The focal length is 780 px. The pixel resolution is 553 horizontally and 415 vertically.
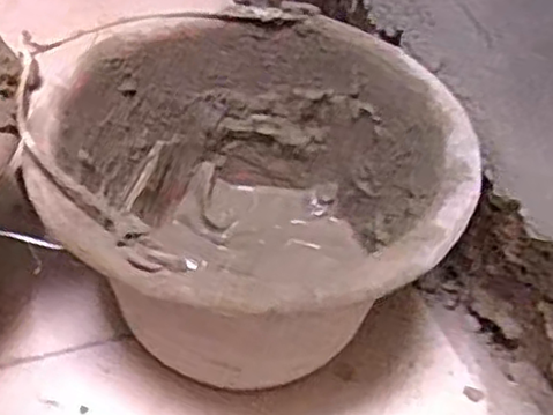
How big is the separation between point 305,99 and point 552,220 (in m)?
0.19

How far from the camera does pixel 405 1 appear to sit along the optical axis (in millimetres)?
516

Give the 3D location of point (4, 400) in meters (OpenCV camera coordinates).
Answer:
(-0.171, 0.121, 0.489)

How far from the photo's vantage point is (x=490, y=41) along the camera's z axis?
44.9 cm

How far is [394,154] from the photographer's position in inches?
20.26

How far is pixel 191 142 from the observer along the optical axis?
0.57 m

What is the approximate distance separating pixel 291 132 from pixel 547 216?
20.0cm

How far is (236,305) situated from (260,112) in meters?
0.23

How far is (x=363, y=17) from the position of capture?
56.9cm

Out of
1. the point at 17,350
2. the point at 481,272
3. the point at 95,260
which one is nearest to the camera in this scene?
the point at 95,260

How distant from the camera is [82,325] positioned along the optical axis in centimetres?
52.7

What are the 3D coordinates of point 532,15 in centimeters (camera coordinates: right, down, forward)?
(13.2, -9.9, 41.2)

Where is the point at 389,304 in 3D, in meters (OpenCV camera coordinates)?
(0.079, 0.068, 0.580)

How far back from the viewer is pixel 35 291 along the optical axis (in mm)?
530

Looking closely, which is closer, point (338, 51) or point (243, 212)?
point (338, 51)

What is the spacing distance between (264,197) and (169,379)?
0.523 ft

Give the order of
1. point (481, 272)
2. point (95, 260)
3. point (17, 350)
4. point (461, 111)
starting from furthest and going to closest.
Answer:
point (481, 272) > point (17, 350) > point (461, 111) > point (95, 260)

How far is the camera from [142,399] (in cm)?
49.7

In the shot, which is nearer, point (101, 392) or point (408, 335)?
point (101, 392)

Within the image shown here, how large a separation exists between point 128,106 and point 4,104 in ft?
0.37

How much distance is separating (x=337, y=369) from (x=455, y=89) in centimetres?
19.6

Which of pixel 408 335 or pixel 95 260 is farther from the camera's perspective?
pixel 408 335

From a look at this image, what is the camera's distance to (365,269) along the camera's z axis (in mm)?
381
